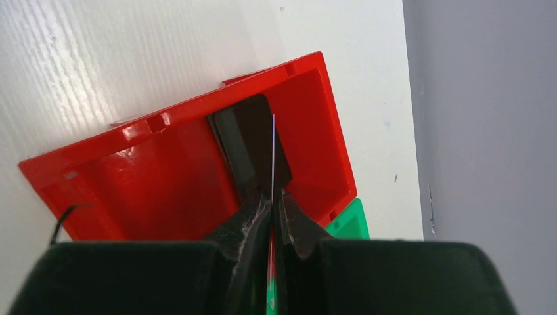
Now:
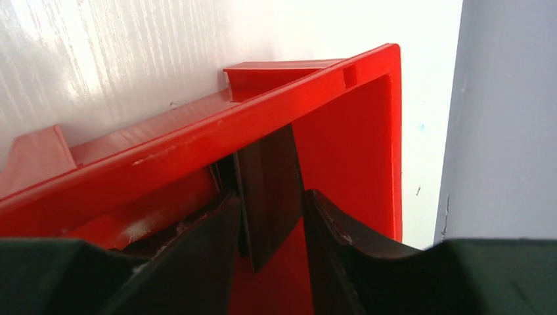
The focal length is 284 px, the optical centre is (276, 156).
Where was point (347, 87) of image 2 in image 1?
[288, 76]
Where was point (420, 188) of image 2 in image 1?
[396, 176]
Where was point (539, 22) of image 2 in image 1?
[465, 34]
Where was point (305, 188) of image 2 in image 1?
[287, 161]
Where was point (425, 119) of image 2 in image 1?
[389, 117]
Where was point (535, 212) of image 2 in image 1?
[499, 187]
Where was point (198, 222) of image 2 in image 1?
on the gripper
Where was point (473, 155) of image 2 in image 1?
[442, 146]
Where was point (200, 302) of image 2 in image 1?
on the gripper
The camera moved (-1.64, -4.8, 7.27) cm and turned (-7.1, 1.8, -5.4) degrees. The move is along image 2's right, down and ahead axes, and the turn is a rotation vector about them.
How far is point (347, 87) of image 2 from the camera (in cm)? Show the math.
Same point in image 1: (288, 76)
Lens distortion: small
With the camera's turn undone = (288, 76) rotated by (7.1, -1.8, 5.4) degrees = (289, 38)
Parallax in x = 289 − 347 = -58 px
Pixels from centre = 289 − 276 = 13 px
Depth = (focal length × move right − pixels from centre × move ahead) ÷ parallax = (284 × (-1.64) − 13 × 7.27) ÷ (-58) = (-465.76 − 94.51) ÷ (-58) = -560.27 ÷ (-58) = 9.7 cm
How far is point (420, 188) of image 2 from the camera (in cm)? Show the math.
Same point in image 1: (396, 176)
Lens distortion: small
With the camera's turn undone = (396, 176) rotated by (7.1, -1.8, 5.4) degrees = (385, 151)
Parallax in y = 151 − 188 = -37 px
Pixels from centre = 151 − 156 = -5 px
Depth = (focal length × move down − pixels from centre × move ahead) ÷ parallax = (284 × (-4.8) − (-5) × 7.27) ÷ (-37) = (-1363.2 − (-36.35)) ÷ (-37) = -1326.85 ÷ (-37) = 35.9 cm
